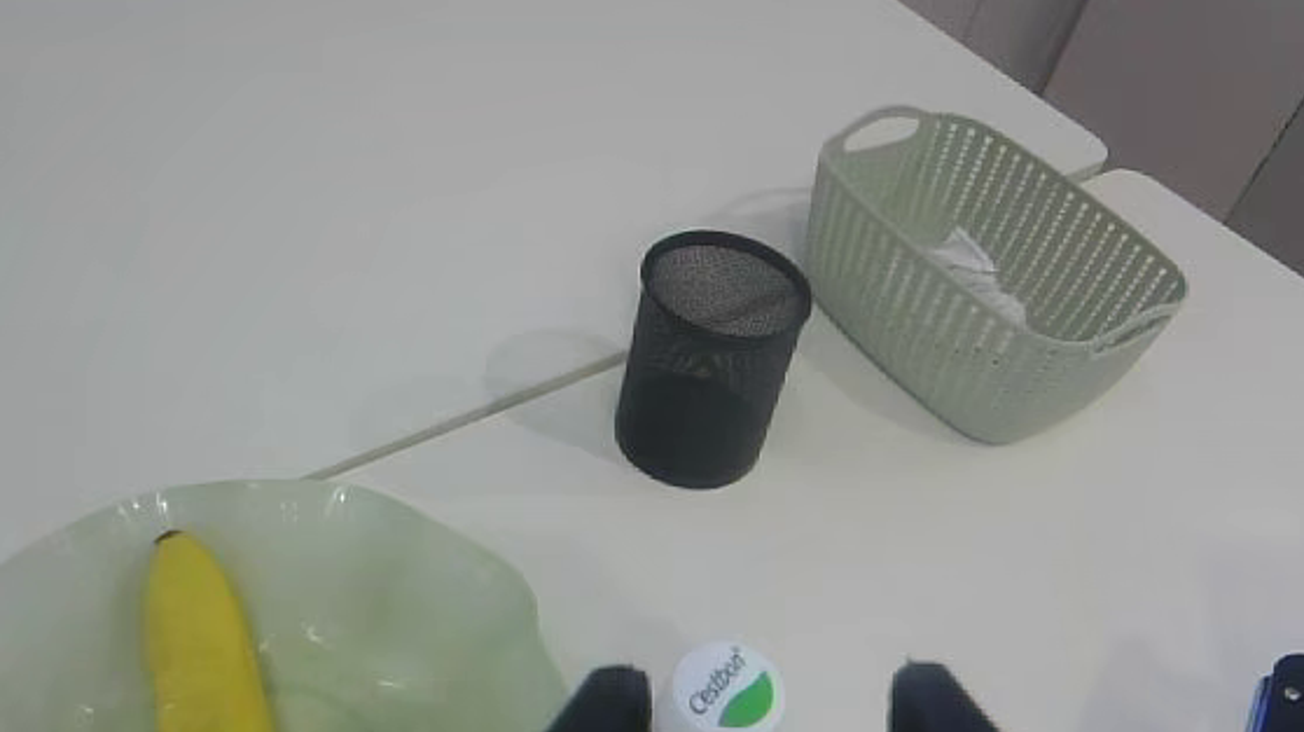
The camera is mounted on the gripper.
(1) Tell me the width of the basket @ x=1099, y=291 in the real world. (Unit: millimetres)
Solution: approximately 217 mm
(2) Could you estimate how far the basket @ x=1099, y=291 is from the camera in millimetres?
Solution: approximately 713 mm
